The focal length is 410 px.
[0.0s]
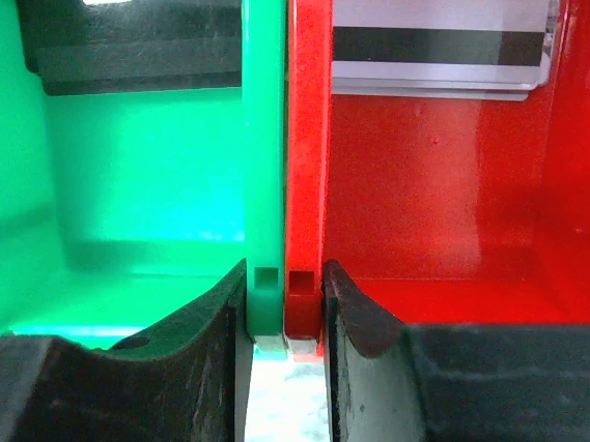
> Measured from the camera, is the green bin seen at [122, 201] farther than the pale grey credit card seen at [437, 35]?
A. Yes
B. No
A. Yes
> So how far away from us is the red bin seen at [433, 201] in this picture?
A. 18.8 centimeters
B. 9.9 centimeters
A. 18.8 centimeters
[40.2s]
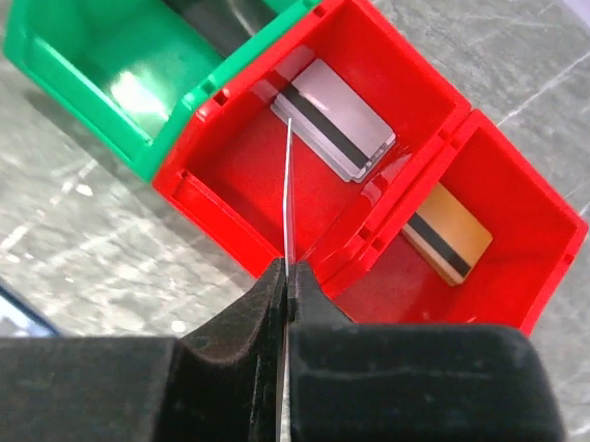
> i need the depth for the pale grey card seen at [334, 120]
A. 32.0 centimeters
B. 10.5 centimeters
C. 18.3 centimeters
A. 32.0 centimeters
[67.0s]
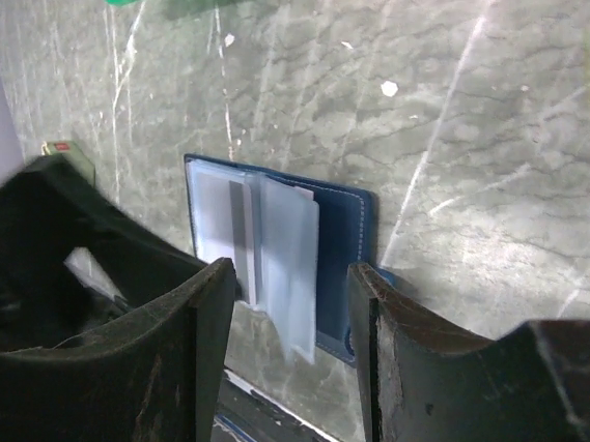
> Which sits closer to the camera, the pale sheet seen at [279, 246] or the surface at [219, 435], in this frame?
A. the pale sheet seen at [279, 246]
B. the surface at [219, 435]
A. the pale sheet seen at [279, 246]
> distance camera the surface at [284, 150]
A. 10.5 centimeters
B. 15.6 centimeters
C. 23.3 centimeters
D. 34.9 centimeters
C. 23.3 centimeters
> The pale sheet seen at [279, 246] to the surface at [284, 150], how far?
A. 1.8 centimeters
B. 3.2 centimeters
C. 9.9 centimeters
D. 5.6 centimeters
D. 5.6 centimeters
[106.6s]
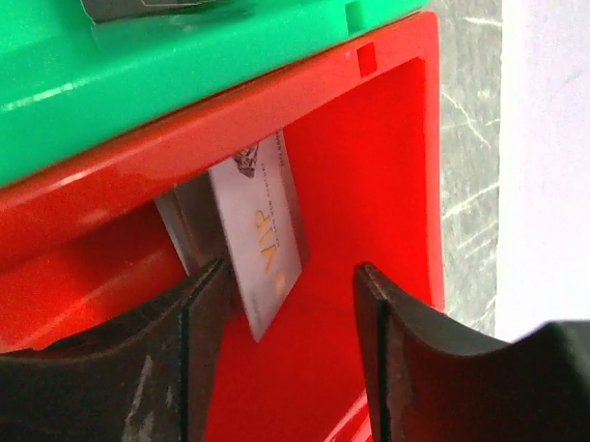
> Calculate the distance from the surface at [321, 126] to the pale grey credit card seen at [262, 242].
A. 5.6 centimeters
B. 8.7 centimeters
A. 5.6 centimeters
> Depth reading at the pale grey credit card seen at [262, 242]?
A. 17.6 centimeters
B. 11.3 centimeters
A. 17.6 centimeters
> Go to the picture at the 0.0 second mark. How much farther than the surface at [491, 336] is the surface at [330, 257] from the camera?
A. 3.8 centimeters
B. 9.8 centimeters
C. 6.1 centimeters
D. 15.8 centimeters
D. 15.8 centimeters
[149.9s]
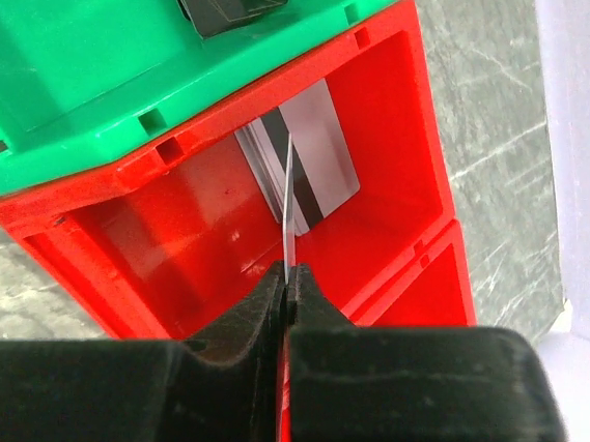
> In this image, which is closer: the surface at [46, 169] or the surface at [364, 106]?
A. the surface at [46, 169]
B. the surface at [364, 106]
A. the surface at [46, 169]
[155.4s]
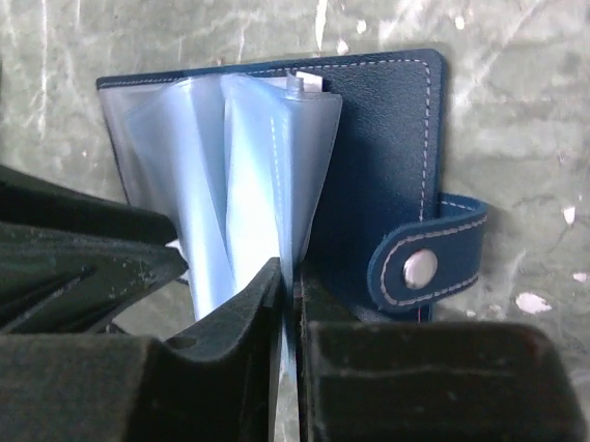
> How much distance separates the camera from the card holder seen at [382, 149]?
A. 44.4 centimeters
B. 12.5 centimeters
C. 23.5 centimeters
B. 12.5 centimeters
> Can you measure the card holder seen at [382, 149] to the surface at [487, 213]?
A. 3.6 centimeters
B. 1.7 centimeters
A. 3.6 centimeters
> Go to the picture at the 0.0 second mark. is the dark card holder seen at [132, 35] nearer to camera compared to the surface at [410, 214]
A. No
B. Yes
B. Yes
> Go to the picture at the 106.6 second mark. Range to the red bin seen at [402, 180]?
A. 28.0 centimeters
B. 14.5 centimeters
B. 14.5 centimeters
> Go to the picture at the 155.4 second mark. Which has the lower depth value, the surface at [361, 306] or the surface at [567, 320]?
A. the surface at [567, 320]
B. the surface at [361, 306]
A. the surface at [567, 320]
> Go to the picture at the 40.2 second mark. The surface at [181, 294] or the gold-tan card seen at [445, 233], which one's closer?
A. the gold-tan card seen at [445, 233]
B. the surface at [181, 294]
B. the surface at [181, 294]
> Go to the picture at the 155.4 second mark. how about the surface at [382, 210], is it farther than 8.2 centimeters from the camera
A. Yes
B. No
A. Yes
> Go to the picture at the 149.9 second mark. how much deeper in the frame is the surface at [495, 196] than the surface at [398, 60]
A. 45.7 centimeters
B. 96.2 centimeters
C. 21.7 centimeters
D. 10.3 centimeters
C. 21.7 centimeters
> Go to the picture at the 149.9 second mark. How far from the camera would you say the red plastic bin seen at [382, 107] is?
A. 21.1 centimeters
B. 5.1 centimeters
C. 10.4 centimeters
A. 21.1 centimeters
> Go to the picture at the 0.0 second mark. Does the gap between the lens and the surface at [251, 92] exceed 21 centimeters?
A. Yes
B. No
B. No
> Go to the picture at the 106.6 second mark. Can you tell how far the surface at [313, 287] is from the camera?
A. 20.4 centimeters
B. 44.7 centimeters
A. 20.4 centimeters
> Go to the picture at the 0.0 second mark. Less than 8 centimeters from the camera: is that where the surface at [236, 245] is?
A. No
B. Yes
A. No
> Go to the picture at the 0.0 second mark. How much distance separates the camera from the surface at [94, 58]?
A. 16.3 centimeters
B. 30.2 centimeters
A. 16.3 centimeters
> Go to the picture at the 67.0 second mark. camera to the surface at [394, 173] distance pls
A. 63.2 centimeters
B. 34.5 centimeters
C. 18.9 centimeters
C. 18.9 centimeters
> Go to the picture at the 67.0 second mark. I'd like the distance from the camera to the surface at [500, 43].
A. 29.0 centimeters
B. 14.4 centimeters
B. 14.4 centimeters
